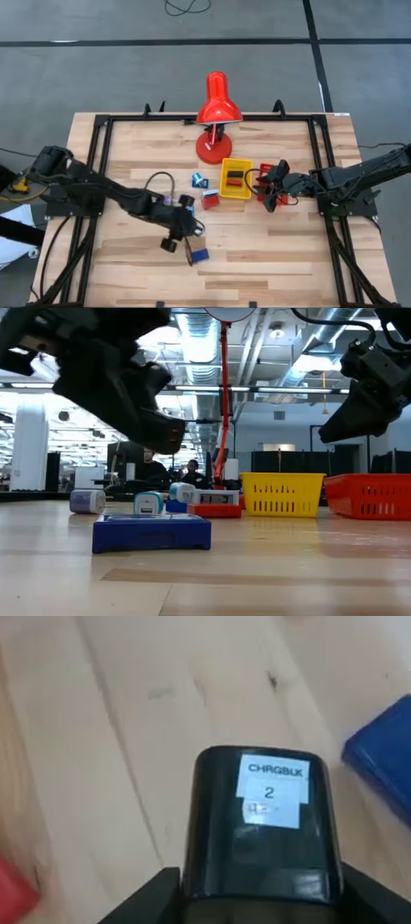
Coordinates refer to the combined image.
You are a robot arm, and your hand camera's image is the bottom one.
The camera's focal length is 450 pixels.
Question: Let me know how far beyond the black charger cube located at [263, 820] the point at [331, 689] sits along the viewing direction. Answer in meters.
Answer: 0.114 m

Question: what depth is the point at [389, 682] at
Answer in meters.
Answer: 0.202 m

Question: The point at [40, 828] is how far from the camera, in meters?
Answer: 0.206 m

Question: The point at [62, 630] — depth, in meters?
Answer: 0.241 m

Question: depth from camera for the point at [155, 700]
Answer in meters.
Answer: 0.218 m

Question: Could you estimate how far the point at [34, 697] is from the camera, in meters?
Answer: 0.230 m

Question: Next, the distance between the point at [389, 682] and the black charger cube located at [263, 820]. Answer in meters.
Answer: 0.139 m

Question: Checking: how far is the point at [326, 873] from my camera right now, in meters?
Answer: 0.086 m

